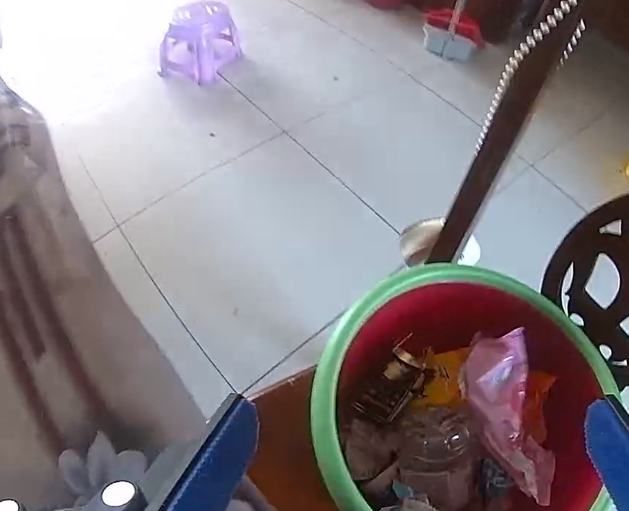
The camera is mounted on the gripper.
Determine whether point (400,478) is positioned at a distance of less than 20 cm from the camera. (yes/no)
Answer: No
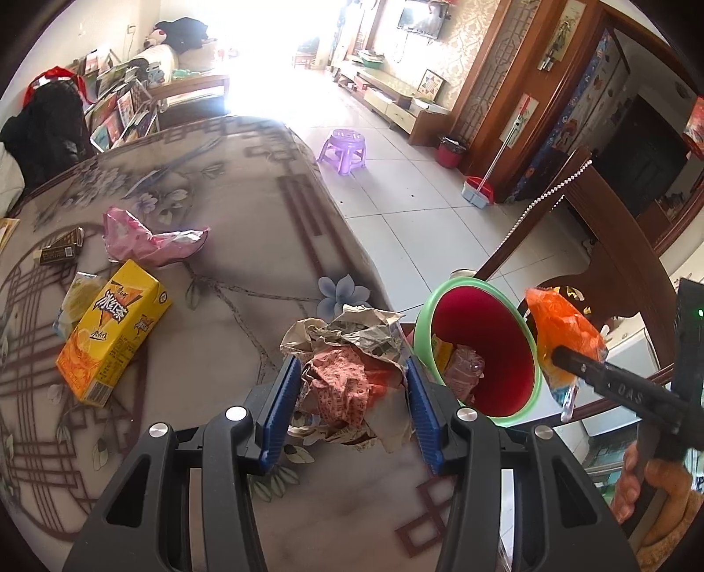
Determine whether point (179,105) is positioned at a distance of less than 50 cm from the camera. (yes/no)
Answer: No
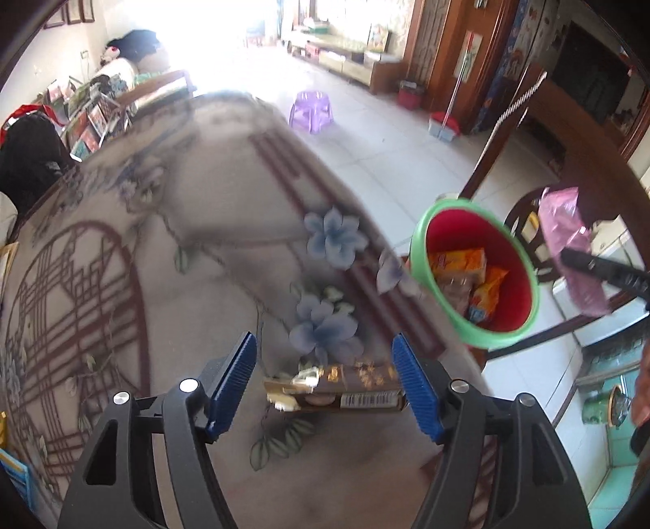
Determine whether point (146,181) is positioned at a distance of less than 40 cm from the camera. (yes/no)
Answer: Yes
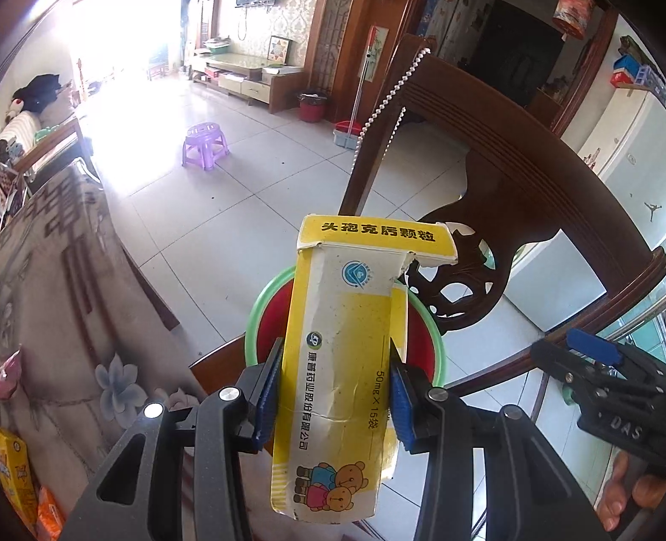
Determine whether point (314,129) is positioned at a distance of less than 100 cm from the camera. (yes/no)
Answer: No
